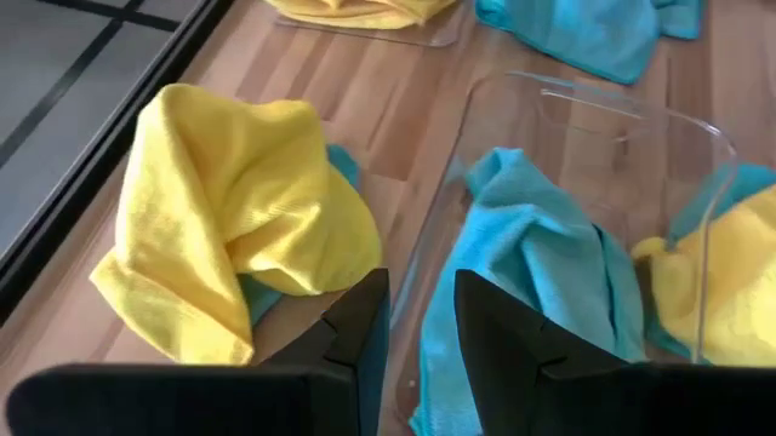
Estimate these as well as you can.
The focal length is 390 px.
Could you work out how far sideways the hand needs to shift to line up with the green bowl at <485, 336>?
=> not in the image
